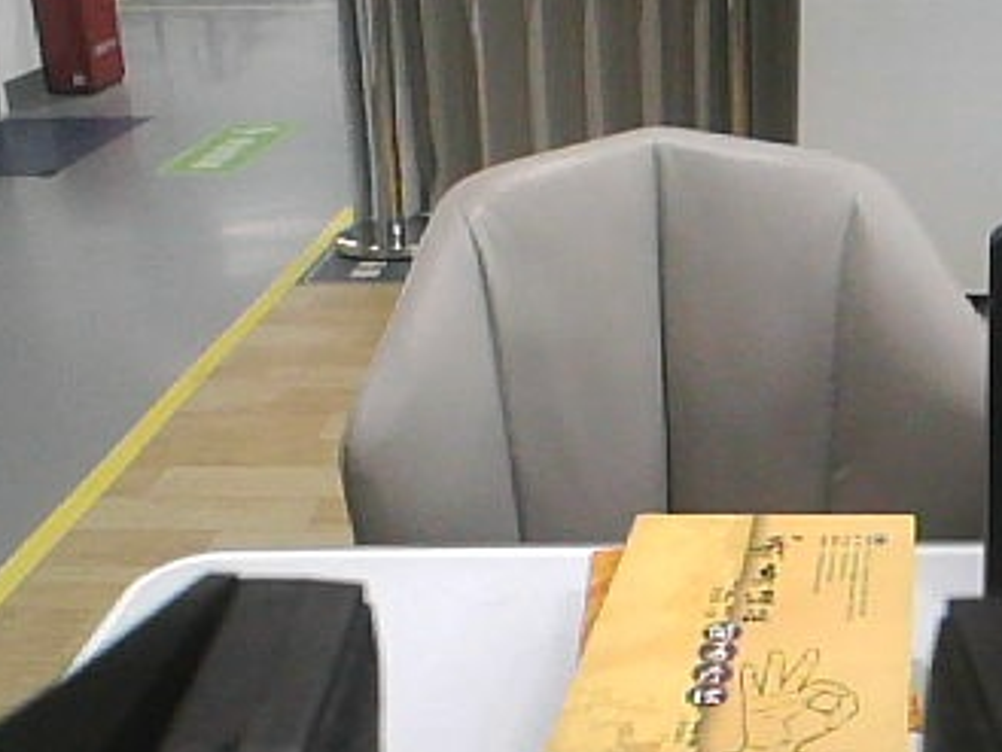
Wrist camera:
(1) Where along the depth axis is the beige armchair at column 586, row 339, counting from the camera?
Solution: approx. 113.1 centimeters
